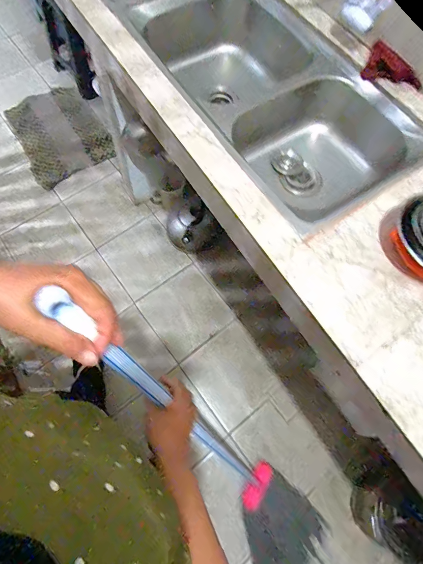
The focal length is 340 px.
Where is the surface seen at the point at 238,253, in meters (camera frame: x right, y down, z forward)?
(0.110, -0.119, 1.361)

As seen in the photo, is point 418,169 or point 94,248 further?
point 94,248

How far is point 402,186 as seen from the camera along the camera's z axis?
67.6 cm

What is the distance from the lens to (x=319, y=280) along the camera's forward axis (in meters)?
0.608

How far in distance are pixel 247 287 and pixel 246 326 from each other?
5.93 inches

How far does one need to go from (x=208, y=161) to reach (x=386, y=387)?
0.515 m

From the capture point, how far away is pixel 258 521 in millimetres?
1131

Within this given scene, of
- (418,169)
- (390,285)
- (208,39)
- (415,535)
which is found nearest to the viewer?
(390,285)

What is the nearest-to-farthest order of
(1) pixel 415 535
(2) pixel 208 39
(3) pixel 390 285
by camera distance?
1. (3) pixel 390 285
2. (1) pixel 415 535
3. (2) pixel 208 39

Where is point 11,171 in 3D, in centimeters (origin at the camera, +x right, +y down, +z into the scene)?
(-94.0, -52.4, 152.8)

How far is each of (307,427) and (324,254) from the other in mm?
771

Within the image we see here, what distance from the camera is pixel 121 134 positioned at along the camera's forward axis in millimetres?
1146

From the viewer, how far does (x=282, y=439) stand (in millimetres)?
1188

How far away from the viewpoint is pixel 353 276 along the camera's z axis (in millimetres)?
616

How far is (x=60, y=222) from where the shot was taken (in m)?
1.463

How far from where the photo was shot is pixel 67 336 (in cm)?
30.0

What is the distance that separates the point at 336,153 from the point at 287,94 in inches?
8.18

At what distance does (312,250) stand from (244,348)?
2.468 feet

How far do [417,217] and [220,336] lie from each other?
85.7 cm

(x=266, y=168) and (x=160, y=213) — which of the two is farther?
(x=160, y=213)

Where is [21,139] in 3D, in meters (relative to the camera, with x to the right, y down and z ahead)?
(-0.899, -0.675, 1.526)

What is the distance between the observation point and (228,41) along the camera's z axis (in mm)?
997

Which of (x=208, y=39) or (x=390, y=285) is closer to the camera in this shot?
(x=390, y=285)
